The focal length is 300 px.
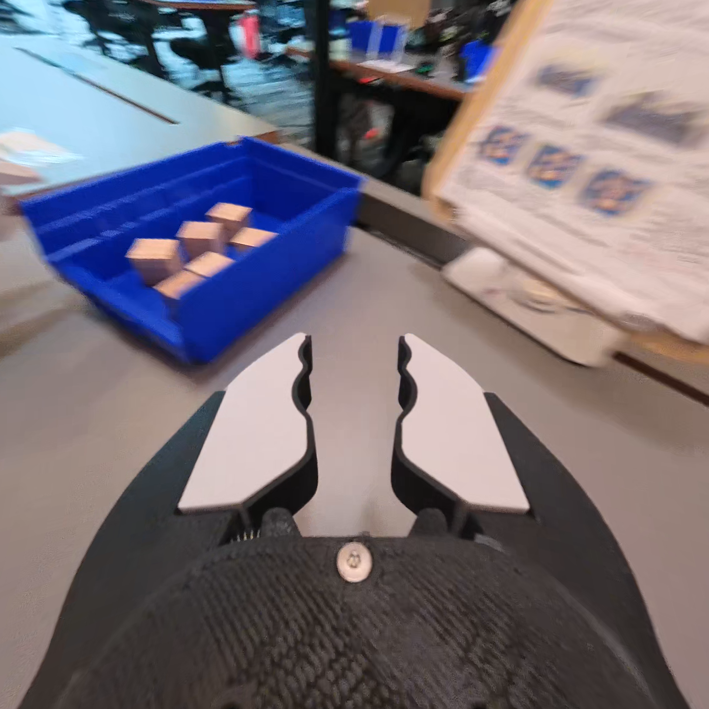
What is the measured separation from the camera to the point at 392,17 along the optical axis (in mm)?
1381

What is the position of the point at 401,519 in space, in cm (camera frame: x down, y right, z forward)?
(13.0, 3.7, 23.4)

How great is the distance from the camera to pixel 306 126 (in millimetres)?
2981

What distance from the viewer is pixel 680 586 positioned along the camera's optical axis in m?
0.22

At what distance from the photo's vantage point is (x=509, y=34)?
0.29 metres

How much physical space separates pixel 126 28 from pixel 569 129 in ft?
15.20

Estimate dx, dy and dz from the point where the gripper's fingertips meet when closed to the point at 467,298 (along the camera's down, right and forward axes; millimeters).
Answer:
(-69, 155, 264)

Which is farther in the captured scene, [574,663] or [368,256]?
[368,256]

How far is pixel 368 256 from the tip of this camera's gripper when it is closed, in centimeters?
33.7

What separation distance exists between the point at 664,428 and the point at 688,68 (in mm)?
311

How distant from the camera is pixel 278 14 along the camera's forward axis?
3.64 m

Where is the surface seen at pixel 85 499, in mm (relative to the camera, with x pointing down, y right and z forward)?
(109, -201, 223)

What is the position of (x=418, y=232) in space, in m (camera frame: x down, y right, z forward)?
(-0.206, 0.108, 0.505)

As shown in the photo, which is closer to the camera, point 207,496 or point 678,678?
point 207,496

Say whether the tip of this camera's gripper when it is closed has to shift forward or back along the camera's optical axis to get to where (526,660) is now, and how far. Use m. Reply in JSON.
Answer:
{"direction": "back", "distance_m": 0.105}

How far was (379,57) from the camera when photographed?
156.5cm

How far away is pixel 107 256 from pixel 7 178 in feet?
0.36

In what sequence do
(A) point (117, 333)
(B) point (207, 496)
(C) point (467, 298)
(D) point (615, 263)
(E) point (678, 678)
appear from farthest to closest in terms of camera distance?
(C) point (467, 298)
(A) point (117, 333)
(D) point (615, 263)
(E) point (678, 678)
(B) point (207, 496)

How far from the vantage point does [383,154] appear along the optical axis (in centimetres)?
204.3

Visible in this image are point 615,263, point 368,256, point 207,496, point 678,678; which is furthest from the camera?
point 368,256

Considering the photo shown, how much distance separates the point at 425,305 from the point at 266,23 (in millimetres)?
5493

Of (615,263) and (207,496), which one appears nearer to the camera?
(207,496)

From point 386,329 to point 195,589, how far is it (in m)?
0.33

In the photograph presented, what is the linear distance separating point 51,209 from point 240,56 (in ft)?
19.68

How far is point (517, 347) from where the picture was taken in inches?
14.20

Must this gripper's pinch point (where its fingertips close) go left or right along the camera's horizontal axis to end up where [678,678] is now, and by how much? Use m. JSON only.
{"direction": "right", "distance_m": 0.208}

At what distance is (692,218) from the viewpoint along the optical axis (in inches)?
9.13
